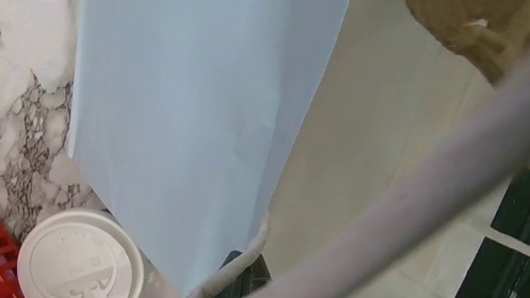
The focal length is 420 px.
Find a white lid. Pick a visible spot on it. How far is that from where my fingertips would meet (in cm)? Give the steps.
Where the fingertips would meet: pixel (246, 259), depth ~ 14.9 cm
White lid: pixel (81, 269), depth ~ 29.0 cm
Ahead = object depth - fingertip depth = 29.0 - 14.9 = 14.1 cm
Right of the fingertips ~ -12.1 cm
Down from the fingertips ~ 2.5 cm
Total distance = sqrt(ahead**2 + right**2 + down**2) = sqrt(14.1**2 + (-12.1)**2 + 2.5**2) = 18.7 cm
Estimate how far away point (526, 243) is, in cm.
42.9
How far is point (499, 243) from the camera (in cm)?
42.9
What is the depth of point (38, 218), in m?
0.40
